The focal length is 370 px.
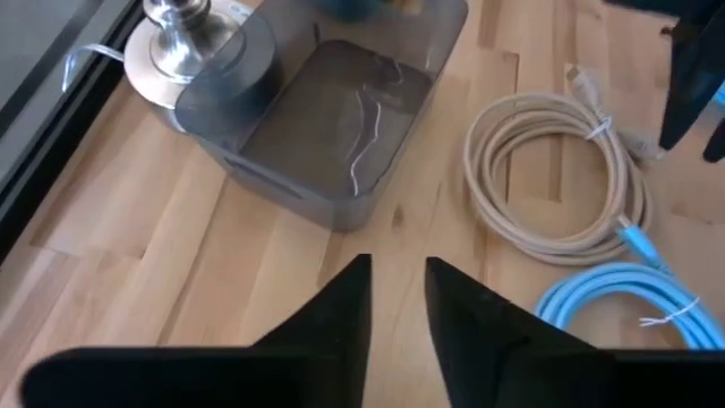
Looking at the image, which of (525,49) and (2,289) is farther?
(525,49)

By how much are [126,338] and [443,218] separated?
0.245m

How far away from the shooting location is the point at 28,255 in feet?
0.896

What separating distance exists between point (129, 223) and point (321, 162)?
15.7 centimetres

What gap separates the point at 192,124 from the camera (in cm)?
26.7

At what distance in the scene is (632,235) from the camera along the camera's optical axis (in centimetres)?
25.8

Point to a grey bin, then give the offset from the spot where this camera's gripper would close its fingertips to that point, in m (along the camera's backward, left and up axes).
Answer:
(329,125), offset (-0.212, 0.042, 0.091)

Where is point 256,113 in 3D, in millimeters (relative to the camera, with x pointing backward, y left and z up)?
(-316, 94, 81)

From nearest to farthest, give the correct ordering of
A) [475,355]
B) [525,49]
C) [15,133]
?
[475,355] → [15,133] → [525,49]

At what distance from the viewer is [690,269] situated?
280 millimetres

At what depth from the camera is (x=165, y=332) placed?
254mm

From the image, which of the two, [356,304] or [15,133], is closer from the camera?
[356,304]

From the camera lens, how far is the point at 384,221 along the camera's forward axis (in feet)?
0.951

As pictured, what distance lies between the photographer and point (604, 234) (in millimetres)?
282

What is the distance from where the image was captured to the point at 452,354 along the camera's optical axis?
0.082 m

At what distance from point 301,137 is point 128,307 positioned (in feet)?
0.602

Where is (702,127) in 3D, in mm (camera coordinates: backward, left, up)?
(-331, -307, 73)

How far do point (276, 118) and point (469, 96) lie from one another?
0.177m
